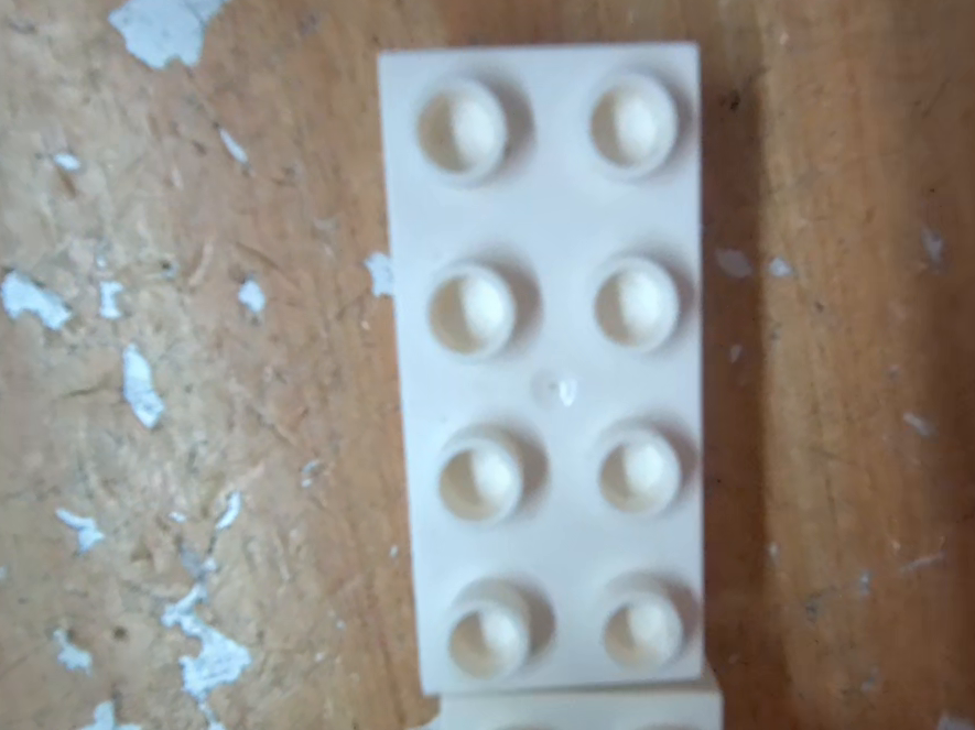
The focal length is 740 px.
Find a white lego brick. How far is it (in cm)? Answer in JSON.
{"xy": [541, 145], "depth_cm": 7.5}
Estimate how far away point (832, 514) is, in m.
0.11
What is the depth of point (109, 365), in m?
0.10
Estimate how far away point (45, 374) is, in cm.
9.9
